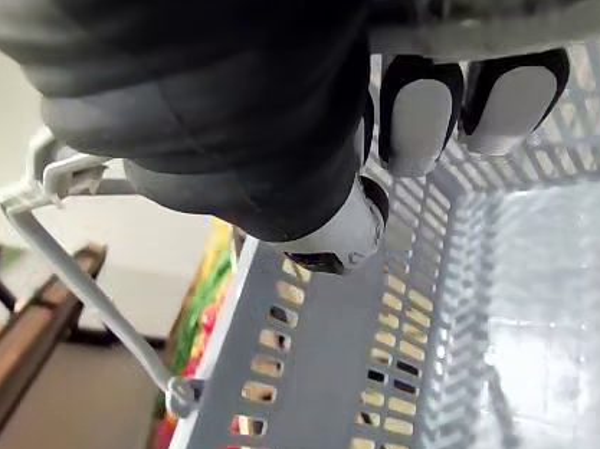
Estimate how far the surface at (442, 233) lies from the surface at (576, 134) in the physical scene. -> 113 millimeters
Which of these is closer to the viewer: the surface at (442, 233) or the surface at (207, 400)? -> The surface at (207, 400)
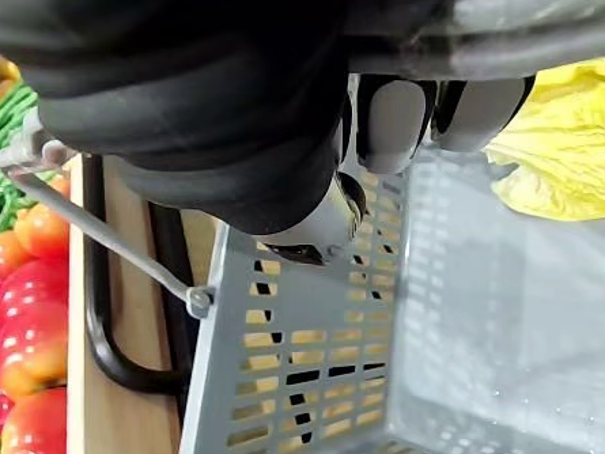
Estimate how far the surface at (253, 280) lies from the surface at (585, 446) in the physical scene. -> 235 millimeters
